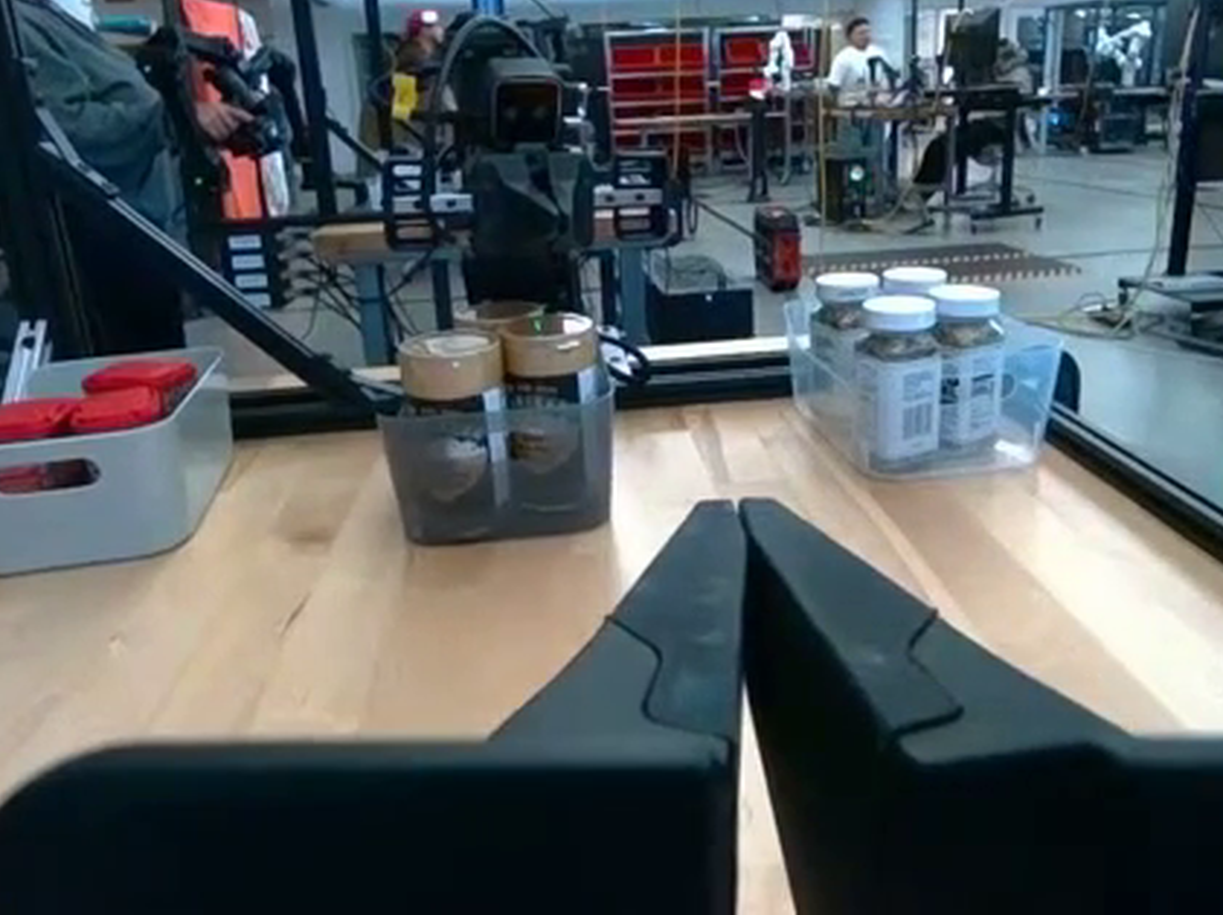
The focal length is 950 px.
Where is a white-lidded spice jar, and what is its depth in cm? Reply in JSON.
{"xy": [901, 358], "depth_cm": 58.7}
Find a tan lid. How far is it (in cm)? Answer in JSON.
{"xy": [448, 361], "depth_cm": 52.3}
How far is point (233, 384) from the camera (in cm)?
80.2
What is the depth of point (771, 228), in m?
4.06
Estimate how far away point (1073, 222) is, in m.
4.88
